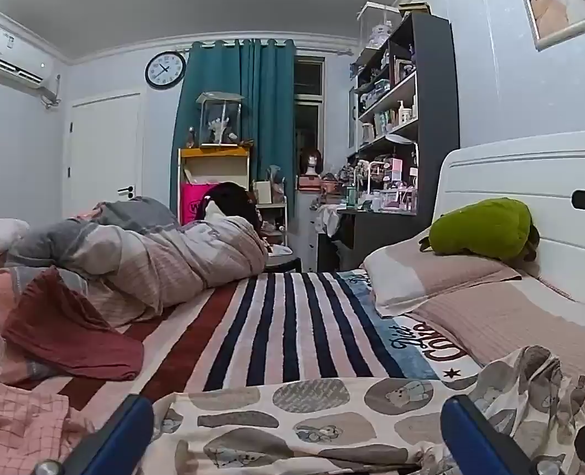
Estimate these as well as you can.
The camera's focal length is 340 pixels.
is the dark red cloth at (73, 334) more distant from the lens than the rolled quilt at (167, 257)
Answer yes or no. No.
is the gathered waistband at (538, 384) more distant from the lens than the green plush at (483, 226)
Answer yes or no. No.
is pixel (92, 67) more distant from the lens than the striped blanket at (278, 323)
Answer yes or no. Yes.
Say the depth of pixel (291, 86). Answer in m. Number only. 3.001
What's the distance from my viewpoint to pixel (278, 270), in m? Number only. 1.979
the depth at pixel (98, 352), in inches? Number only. 22.3
